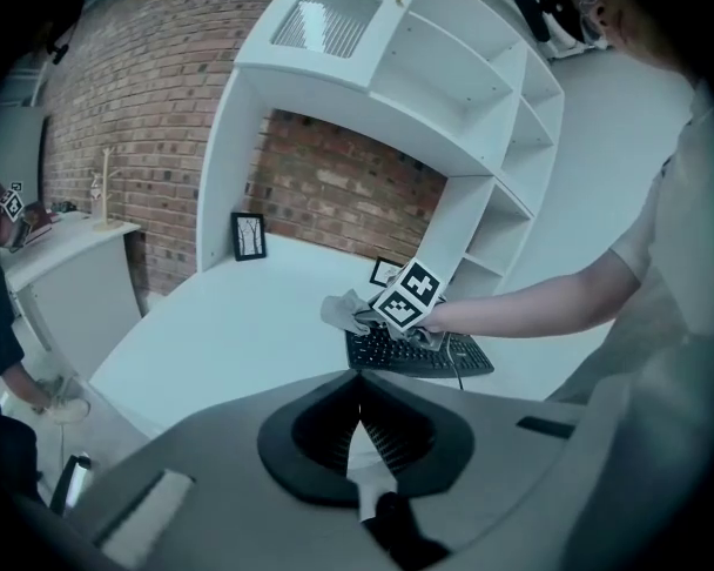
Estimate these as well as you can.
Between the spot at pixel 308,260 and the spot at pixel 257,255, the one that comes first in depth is the spot at pixel 257,255.
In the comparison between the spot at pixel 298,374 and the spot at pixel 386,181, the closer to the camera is the spot at pixel 298,374.
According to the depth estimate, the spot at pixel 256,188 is 57.1 centimeters from the camera.
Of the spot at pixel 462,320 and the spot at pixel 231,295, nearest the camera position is the spot at pixel 462,320.
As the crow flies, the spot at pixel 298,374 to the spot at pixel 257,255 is 46.1 centimeters.
